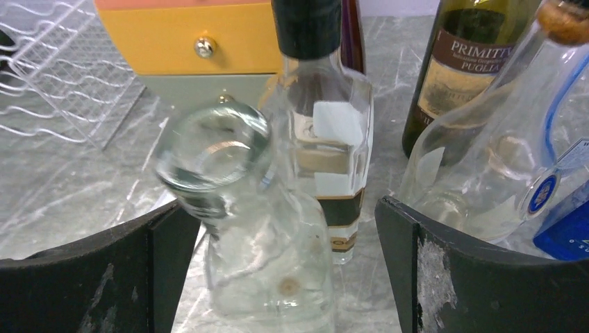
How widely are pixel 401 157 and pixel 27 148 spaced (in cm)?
54.2

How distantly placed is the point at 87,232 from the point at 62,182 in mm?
104

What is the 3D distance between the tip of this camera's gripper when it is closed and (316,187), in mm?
39

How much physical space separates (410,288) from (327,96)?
90mm

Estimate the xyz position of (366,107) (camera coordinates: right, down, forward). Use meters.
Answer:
(0.035, -0.030, 0.157)

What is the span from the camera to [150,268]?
0.326 ft

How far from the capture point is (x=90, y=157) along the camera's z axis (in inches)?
16.74

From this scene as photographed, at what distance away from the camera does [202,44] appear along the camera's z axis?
0.311 m

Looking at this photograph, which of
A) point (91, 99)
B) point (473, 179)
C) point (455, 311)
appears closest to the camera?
point (455, 311)

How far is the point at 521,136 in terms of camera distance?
0.559 feet

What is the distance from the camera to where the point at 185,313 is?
0.959ft

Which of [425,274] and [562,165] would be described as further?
[562,165]

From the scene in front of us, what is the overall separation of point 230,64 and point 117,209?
227mm

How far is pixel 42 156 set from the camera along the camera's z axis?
43.6 cm

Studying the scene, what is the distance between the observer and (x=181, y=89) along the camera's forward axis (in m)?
0.379

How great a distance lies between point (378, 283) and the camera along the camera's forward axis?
0.292 meters

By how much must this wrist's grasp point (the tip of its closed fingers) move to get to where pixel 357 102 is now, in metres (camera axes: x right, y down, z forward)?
(0.035, -0.051, 0.004)

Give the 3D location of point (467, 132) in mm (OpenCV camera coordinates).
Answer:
(108, -21, 193)

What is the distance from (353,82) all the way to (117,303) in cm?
13.3

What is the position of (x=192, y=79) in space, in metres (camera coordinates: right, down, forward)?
(-0.129, -0.103, 0.362)

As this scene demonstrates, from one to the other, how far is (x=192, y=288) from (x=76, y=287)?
265mm

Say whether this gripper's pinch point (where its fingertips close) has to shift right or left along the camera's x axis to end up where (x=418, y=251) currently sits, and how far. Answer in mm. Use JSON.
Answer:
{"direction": "right", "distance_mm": 44}

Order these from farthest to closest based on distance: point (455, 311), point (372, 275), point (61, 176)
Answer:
point (61, 176), point (372, 275), point (455, 311)

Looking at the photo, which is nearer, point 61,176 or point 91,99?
point 61,176

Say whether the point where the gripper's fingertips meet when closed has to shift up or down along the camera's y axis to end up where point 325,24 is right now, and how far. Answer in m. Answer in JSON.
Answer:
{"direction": "up", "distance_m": 0.076}

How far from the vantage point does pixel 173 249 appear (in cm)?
11.7

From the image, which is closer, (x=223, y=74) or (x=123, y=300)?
(x=123, y=300)
